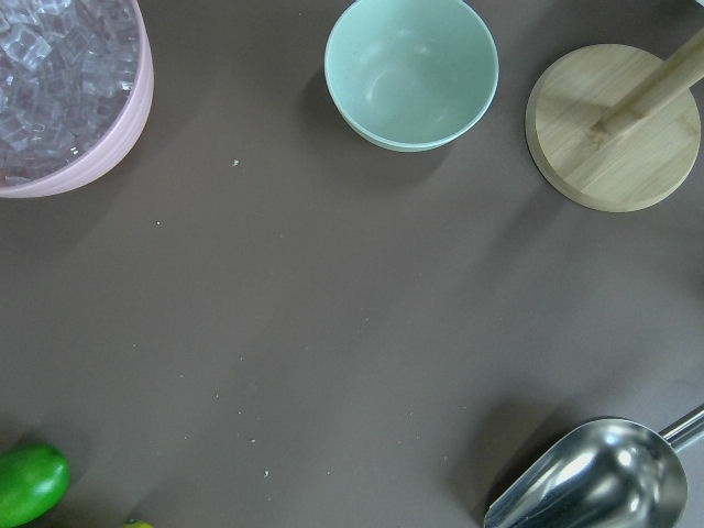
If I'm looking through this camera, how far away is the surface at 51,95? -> The depth is 39.0 cm.
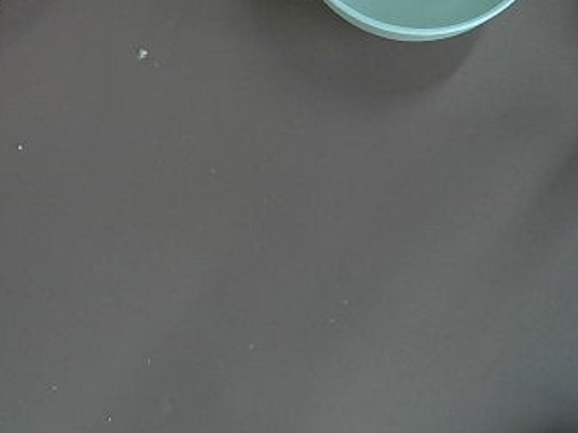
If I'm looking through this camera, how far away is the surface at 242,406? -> The depth is 40.7 cm.
